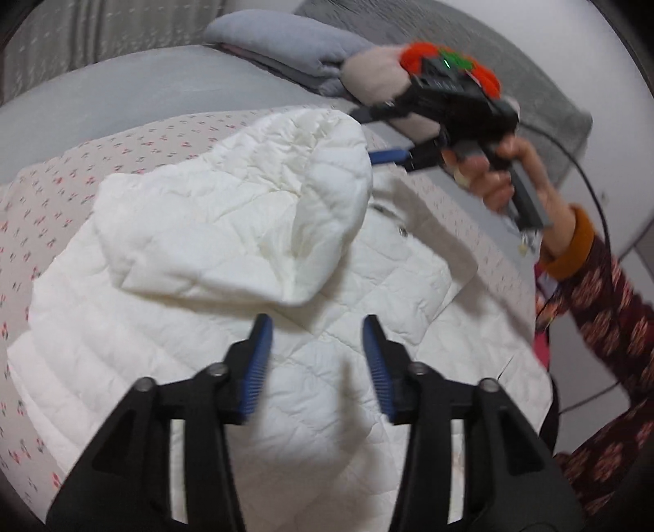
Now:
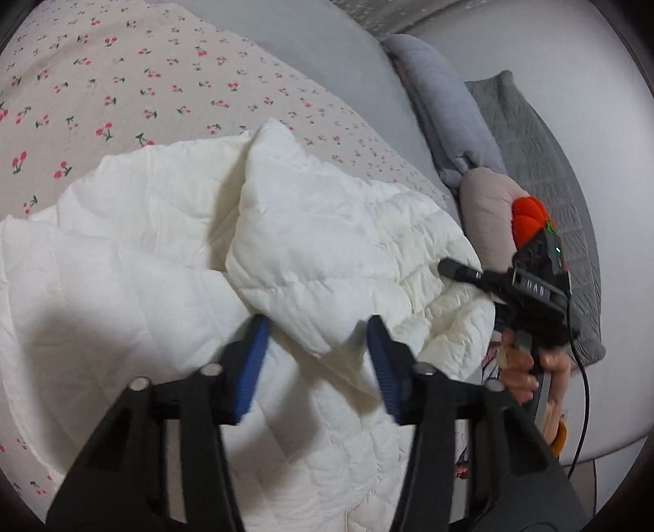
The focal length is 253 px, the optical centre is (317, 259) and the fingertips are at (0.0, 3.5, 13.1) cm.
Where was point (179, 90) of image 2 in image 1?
[59, 214]
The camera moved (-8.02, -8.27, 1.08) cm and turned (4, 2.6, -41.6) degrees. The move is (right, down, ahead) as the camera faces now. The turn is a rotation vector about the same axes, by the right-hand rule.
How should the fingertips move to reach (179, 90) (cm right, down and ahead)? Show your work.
Same point in image 1: (59, 214)
Lens distortion: too large to triangulate
Depth by eye ~ 15.6 cm
Right of the camera ~ -11.9 cm
Down from the camera ~ -14.5 cm
Offset = (right, down, depth) - fingertips = (-11.9, -14.5, 15.6) - (0.0, 3.5, 13.1) = (-11.9, -18.0, 2.5) cm
Between the fingers? no
